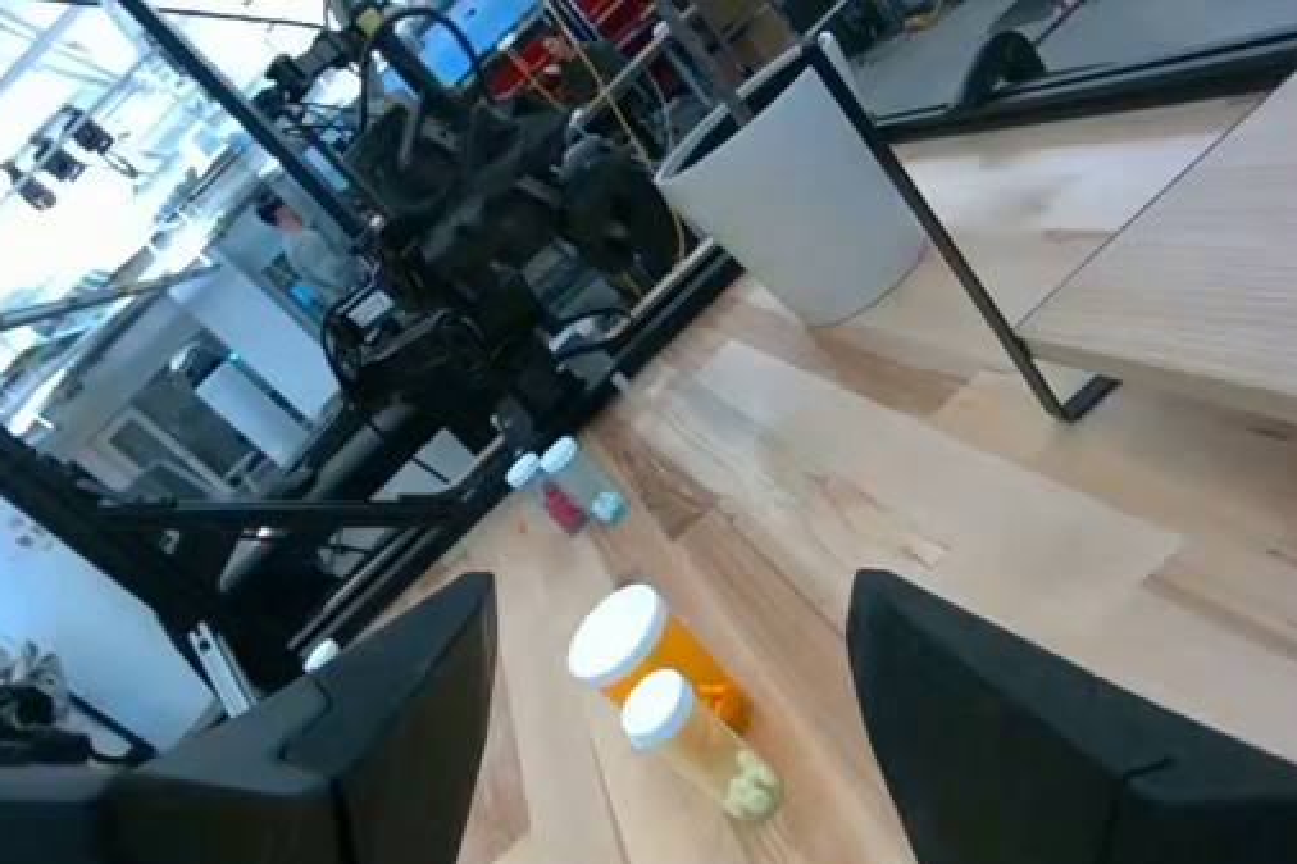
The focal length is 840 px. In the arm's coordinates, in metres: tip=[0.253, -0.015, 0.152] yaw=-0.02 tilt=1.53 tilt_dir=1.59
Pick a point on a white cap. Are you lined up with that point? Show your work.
White cap: pixel (621, 629)
Where the gripper would land, going straight down: below the picture
Offset right in the picture ≈ -0.081 m
Offset up in the picture ≈ 0.167 m
Picture right, in the arm's axes = (cos(yaw), sin(yaw)) = (cos(-0.02), sin(-0.02)) = (1.000, -0.020)
Picture up, in the arm's axes = (-sin(yaw), cos(yaw)) = (0.020, 1.000)
Move = offset right × picture right + offset up × picture up = -0.081 × (1.000, -0.020) + 0.167 × (0.020, 1.000) = (-0.078, 0.169) m
Goal = tip + move = (0.253, -0.015) + (-0.078, 0.169) = (0.175, 0.154) m
Distance to move = √((-0.078)² + 0.169²) = 0.186 m
Lined up (within 0.02 m)? 0.186 ≥ 0.02, so no
